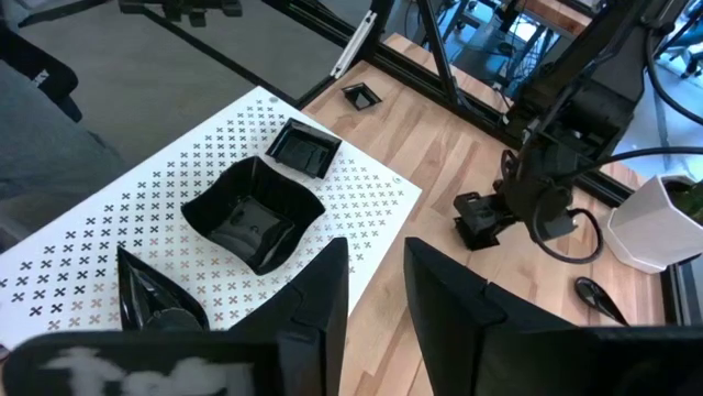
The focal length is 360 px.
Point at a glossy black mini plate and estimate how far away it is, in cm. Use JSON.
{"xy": [303, 149], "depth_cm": 37.5}
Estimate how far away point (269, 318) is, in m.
0.060
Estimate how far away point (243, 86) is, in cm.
196.7
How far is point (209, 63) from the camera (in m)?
2.008
